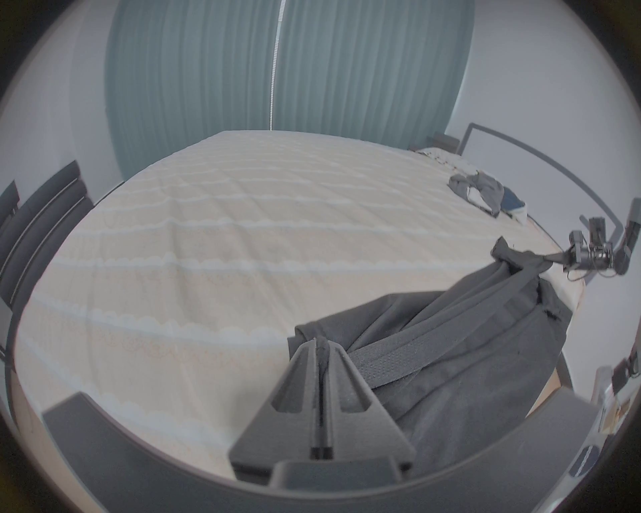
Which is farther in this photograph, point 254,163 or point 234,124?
point 234,124

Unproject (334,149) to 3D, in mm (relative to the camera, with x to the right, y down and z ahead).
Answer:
(63, -460, 666)

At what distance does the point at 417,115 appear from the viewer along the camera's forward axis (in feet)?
4.026

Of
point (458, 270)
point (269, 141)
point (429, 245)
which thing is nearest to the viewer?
point (458, 270)

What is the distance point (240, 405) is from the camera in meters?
0.089

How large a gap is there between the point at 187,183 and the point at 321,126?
53.56 inches

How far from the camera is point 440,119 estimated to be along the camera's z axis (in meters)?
1.245

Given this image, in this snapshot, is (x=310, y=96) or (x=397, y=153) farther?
(x=310, y=96)

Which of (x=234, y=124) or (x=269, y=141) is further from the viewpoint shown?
(x=234, y=124)

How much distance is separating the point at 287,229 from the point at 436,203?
1.332ft

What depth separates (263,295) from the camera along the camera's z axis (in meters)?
0.156

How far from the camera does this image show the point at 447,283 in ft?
0.648

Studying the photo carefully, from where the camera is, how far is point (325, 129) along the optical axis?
1.273 meters

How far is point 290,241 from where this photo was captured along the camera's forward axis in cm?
21.1

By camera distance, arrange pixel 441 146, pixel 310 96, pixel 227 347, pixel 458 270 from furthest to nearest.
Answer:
pixel 441 146 > pixel 310 96 > pixel 458 270 > pixel 227 347

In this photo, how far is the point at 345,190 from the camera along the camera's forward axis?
1.125 feet

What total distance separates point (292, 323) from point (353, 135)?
1676mm

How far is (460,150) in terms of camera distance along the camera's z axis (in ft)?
3.826

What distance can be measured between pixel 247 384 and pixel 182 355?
0.187ft

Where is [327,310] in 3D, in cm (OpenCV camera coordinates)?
(0.7, 4.9, 15.4)

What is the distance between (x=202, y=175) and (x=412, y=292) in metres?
0.475

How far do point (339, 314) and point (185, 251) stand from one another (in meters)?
0.188

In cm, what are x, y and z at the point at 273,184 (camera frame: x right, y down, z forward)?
(-9.2, -14.4, 32.3)
